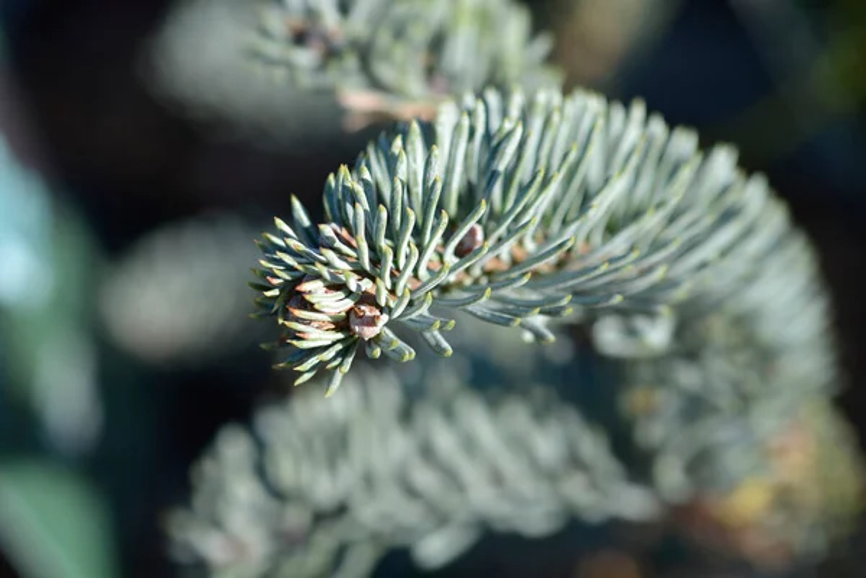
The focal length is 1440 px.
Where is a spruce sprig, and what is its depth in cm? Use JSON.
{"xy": [505, 229], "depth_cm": 17.8}
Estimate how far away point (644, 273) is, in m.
0.191
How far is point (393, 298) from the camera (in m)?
0.166
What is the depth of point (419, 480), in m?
0.241
